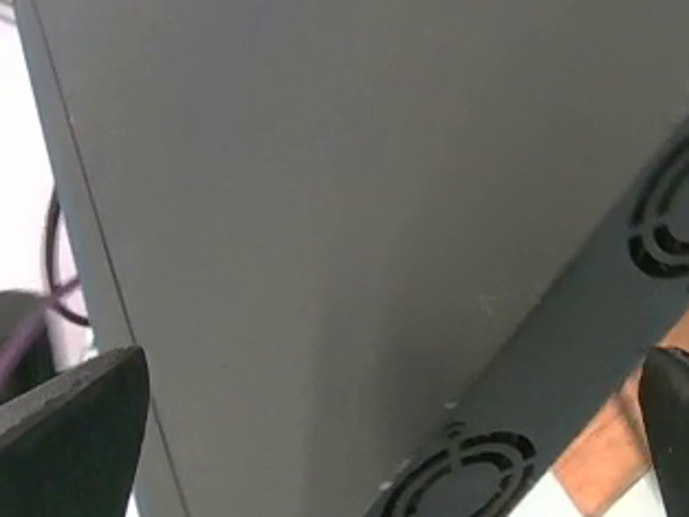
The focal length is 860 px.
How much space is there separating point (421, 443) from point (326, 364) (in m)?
0.035

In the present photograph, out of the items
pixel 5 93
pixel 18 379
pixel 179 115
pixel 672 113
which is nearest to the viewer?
pixel 672 113

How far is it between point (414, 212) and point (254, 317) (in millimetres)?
58

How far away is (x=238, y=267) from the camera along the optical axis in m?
0.233

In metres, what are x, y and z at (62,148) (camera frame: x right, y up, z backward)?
(-0.119, 0.047, -0.372)

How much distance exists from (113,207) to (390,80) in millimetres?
144

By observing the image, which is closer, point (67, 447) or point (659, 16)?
point (67, 447)

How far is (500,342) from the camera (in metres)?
0.156

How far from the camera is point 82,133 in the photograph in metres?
0.358

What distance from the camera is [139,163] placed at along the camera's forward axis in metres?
0.304

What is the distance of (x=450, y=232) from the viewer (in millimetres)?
173

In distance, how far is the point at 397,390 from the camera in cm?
17.3

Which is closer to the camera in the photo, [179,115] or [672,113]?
[672,113]

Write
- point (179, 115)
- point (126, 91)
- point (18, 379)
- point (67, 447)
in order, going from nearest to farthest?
point (67, 447) → point (179, 115) → point (126, 91) → point (18, 379)

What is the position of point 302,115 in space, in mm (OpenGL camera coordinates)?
(-11, 38, -229)

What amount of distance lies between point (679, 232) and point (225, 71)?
0.533 ft

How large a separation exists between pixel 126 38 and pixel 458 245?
0.748 ft

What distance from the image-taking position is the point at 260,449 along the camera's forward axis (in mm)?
203

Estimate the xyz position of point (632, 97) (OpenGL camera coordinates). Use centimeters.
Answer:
(5.0, 2.8, -14.7)

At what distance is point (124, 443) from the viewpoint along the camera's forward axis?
0.142m

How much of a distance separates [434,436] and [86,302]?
0.581 ft

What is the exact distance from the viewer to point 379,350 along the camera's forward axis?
180mm

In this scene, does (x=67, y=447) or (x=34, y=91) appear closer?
(x=67, y=447)
